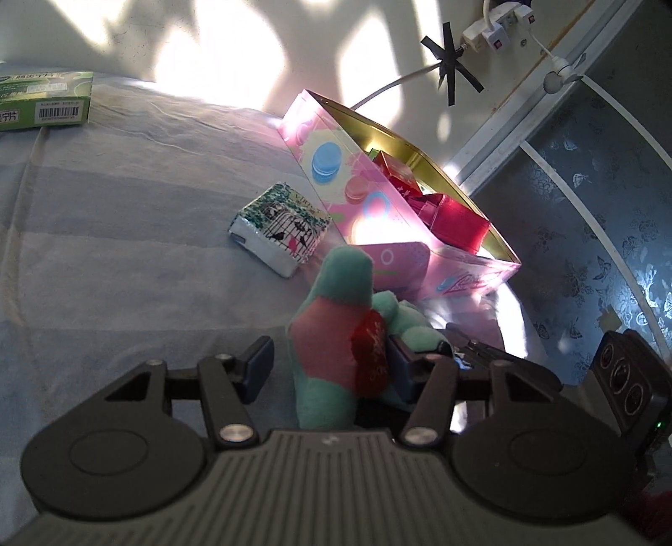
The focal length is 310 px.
Query: If you spun the picture half a turn, which of the red tag seen at (370, 357) or the patterned tissue pack would sit higher in the frame?
A. the red tag B. the patterned tissue pack
Result: A
Query: Adding atmospheric haze in post, where far objects fade toward gray, which of the patterned tissue pack or the red tag seen at (370, 357) would fade more toward gray?
A. the patterned tissue pack B. the red tag
Result: A
